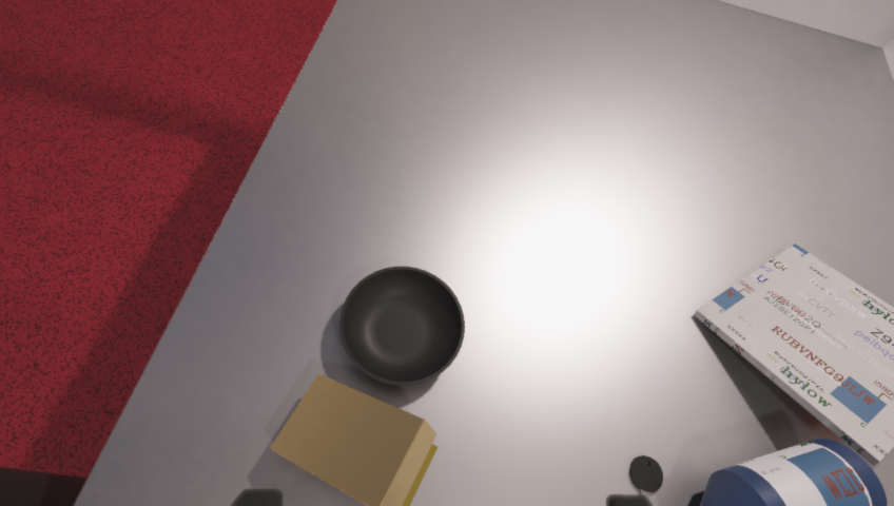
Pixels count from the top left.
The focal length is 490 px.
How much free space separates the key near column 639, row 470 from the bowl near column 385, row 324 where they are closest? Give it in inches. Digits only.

6.9

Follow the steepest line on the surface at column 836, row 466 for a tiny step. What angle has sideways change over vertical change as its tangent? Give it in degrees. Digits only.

62

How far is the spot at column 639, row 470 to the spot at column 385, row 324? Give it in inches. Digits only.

9.8

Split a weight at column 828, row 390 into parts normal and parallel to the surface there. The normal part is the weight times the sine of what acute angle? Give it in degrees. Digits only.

73

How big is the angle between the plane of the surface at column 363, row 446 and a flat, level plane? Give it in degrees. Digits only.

28

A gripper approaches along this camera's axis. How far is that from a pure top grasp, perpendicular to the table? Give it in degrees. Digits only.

29

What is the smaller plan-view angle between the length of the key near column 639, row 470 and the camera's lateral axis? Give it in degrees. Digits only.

63

